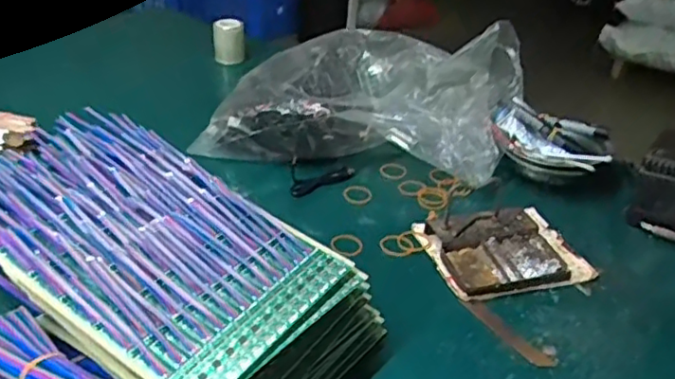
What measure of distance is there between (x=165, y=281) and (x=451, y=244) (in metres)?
0.304

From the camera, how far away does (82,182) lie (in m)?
0.482

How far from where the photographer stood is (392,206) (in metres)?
0.848

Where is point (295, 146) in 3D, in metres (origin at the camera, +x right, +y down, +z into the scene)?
(-0.051, -0.052, 0.756)

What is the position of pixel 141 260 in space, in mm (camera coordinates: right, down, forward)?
(-137, 49, 435)

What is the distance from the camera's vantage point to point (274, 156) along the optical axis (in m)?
0.777

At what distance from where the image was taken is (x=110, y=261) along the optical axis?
429 millimetres

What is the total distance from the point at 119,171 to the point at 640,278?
503 mm

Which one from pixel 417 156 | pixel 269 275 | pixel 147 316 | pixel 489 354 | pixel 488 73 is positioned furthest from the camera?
pixel 488 73

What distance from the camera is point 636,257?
0.658 m

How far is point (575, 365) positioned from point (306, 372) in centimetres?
23.3

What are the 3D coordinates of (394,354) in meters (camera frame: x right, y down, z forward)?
(0.048, 0.137, 0.516)

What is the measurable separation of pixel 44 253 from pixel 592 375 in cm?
43.1

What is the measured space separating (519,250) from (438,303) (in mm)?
124

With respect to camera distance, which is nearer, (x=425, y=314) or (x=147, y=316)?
(x=147, y=316)

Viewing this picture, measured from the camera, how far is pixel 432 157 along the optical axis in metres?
0.744

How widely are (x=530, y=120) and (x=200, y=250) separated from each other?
48.5 cm

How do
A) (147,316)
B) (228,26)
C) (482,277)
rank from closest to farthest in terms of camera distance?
1. (147,316)
2. (482,277)
3. (228,26)

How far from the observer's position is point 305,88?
766 millimetres

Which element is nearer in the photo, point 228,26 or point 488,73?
point 488,73

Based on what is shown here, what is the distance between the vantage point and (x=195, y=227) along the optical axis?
46.9 centimetres

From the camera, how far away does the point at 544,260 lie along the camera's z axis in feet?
2.041

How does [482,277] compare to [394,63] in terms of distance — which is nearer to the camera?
[482,277]
